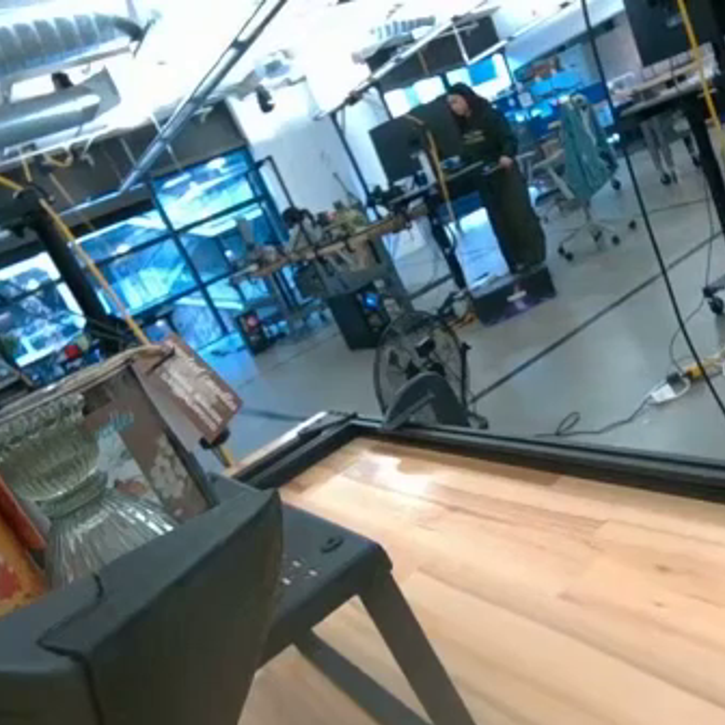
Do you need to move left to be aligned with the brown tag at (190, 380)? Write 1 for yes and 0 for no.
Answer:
1
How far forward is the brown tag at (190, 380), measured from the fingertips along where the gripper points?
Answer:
22.1 cm
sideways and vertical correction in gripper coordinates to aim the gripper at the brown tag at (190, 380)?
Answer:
13.8 cm to the left, 5.7 cm down
